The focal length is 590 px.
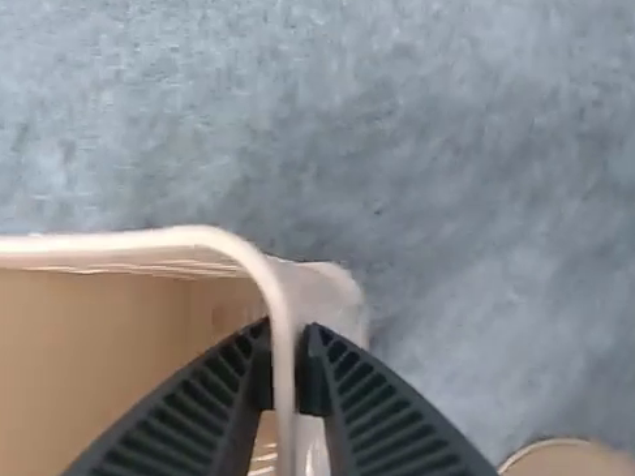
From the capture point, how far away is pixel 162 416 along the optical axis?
0.319 ft

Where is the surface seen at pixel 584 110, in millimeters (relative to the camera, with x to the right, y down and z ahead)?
(122, -58, 267)

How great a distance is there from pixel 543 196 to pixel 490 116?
0.045m

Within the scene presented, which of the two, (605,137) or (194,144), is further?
(194,144)

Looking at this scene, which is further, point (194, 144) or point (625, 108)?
point (194, 144)

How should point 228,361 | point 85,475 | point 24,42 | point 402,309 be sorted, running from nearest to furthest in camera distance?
point 85,475
point 228,361
point 402,309
point 24,42

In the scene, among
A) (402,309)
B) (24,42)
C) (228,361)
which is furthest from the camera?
(24,42)

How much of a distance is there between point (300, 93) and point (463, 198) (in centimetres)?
9.6

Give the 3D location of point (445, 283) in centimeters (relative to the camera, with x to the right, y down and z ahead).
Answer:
(5.7, 2.0, 26.0)

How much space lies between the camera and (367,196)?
0.276 m

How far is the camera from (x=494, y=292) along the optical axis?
0.256 meters

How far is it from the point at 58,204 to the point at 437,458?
0.267 meters

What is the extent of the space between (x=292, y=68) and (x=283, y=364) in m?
0.208

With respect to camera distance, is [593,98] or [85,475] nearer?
[85,475]

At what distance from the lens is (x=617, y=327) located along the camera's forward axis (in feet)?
0.804

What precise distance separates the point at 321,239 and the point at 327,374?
16.9cm

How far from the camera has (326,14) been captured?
300 mm

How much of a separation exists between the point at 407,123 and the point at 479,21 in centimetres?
6.1

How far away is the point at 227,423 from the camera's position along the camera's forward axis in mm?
99

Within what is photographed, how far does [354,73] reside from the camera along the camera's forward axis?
11.45 inches

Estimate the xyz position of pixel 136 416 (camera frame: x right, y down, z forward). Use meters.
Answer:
(-0.029, 0.028, 0.094)

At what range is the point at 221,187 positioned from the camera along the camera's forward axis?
290 mm

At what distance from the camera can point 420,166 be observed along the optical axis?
0.902 feet
